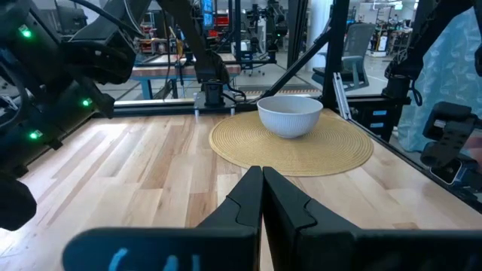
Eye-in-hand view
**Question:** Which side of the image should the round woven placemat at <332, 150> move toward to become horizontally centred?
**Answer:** Left.

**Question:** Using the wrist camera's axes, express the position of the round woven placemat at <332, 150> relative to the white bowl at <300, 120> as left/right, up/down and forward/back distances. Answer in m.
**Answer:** Right by 0.069 m, down by 0.063 m and back by 0.002 m.

